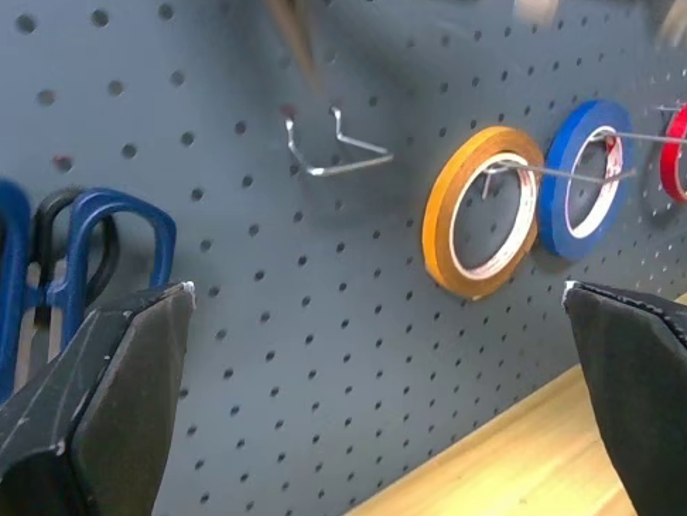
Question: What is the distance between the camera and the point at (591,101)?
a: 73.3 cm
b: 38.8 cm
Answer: b

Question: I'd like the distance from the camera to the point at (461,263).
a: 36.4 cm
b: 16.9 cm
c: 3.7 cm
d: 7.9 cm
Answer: a

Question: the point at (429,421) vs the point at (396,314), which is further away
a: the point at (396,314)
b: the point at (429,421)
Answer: b

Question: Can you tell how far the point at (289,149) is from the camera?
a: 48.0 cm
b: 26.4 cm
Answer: b

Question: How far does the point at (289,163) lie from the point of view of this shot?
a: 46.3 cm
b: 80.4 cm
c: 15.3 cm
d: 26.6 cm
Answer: d

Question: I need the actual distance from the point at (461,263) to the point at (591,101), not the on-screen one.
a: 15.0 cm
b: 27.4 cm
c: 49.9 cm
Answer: a

